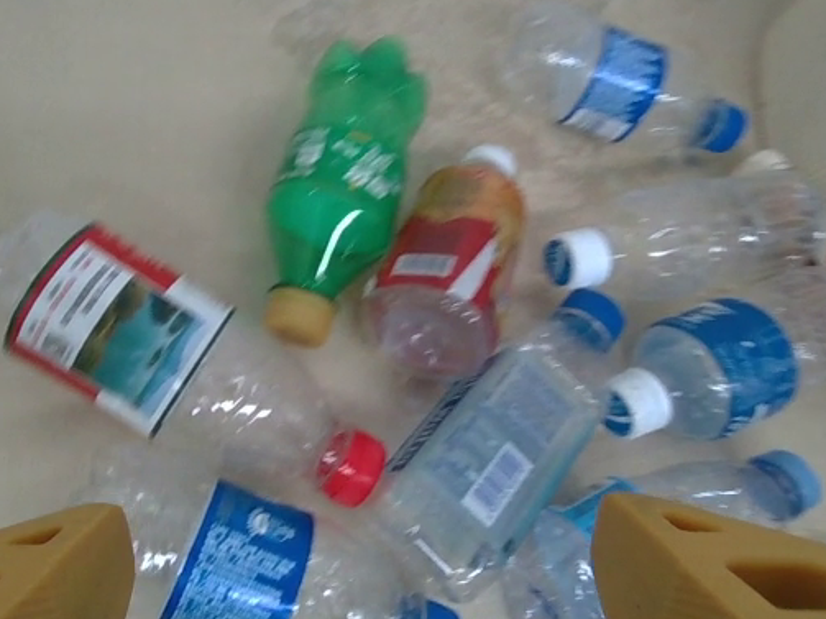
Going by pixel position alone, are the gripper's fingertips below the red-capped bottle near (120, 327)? Yes.
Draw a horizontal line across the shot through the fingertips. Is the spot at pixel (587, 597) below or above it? Below.
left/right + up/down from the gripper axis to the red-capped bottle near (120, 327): 8.6 centimetres to the left; 4.2 centimetres down.
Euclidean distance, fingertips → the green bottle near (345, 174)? 20.9 centimetres.
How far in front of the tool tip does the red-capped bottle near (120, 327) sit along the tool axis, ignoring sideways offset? 13.4 centimetres.
